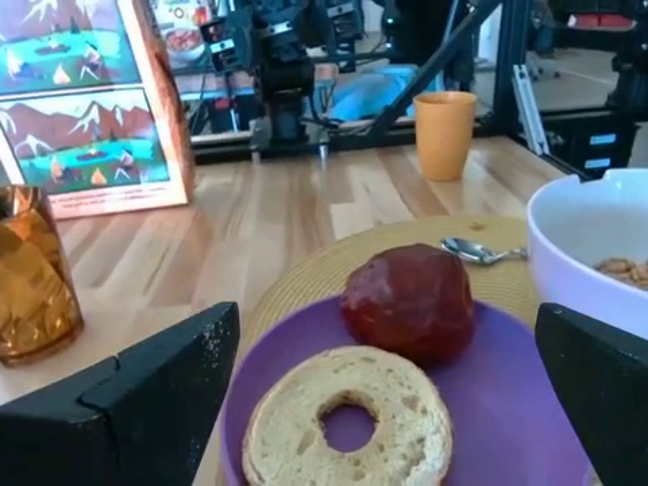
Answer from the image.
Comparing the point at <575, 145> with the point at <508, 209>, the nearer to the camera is the point at <508, 209>.
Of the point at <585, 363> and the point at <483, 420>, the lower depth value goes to the point at <585, 363>.
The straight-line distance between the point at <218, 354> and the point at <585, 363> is 8 centimeters.
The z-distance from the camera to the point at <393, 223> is 47 centimeters.
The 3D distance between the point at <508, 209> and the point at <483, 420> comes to 30 centimeters.
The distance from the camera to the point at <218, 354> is 9 centimeters.
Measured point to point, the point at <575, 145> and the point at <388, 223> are 47 centimeters apart.
